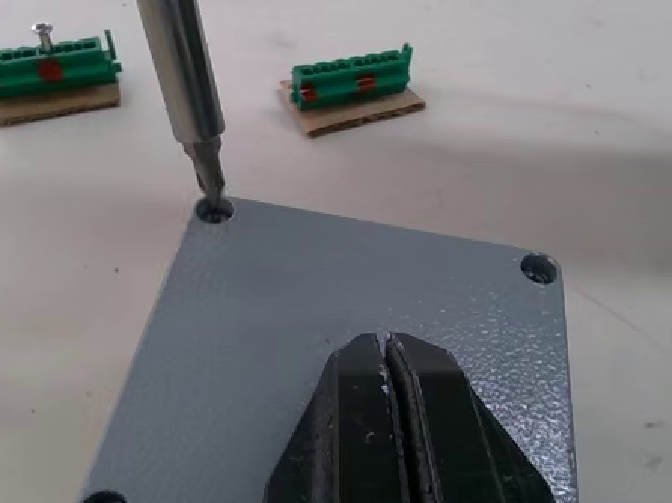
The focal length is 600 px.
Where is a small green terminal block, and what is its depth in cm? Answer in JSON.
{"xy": [374, 74], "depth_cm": 22.5}
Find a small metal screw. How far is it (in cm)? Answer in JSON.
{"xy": [42, 29], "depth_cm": 19.6}
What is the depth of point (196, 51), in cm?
9.8
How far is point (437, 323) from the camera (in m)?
0.11
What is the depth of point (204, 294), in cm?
11.0
